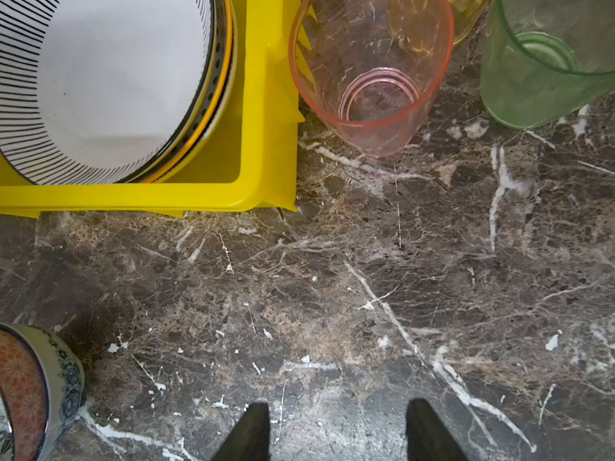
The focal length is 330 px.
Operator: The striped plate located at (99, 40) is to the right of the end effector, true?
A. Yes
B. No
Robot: B
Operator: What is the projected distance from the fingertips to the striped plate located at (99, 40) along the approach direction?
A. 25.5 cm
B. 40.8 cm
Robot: A
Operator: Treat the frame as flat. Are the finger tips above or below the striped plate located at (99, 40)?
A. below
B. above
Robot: A
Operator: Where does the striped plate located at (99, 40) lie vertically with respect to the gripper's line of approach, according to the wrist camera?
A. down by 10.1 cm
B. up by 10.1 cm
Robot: B
